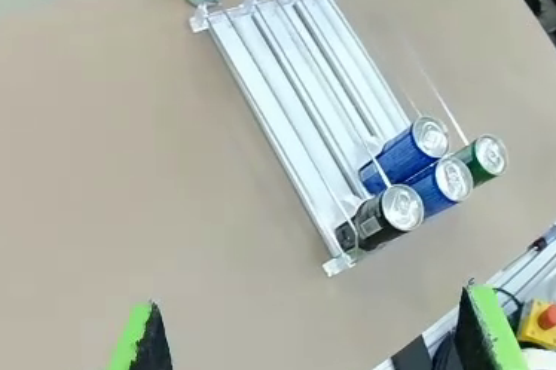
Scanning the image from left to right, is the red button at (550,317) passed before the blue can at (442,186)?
no

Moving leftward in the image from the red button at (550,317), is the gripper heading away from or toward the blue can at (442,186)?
toward

